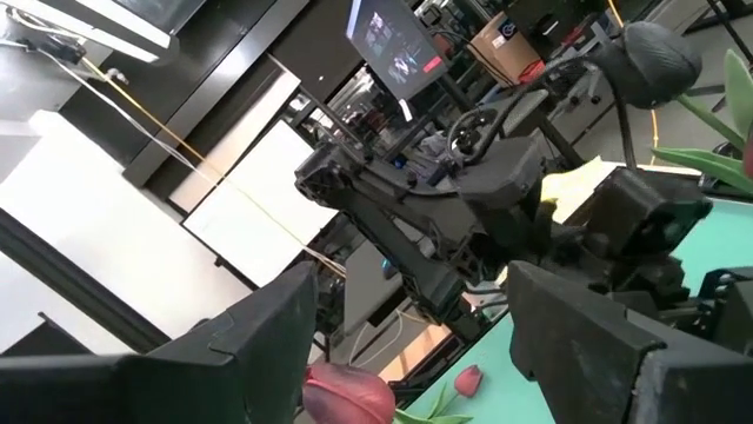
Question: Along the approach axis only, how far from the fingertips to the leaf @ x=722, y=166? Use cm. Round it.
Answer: 8 cm

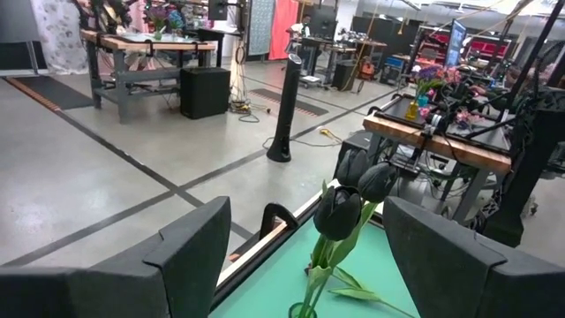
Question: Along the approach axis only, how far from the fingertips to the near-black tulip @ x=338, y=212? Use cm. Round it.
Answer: 10 cm

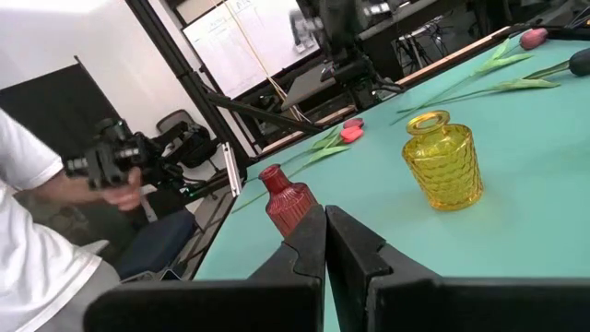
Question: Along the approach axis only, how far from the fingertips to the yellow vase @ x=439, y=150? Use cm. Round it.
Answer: 19 cm

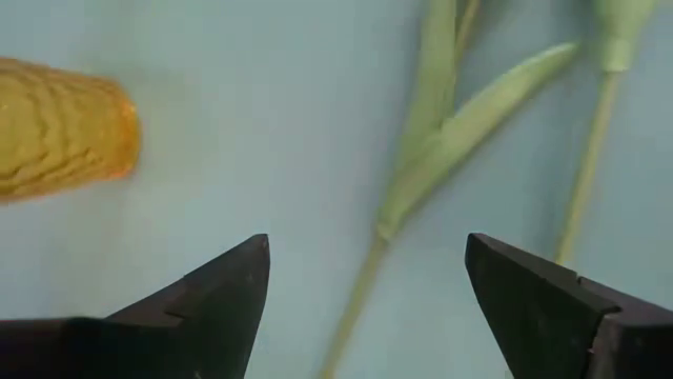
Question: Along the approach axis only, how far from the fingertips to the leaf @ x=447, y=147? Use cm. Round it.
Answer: 3 cm

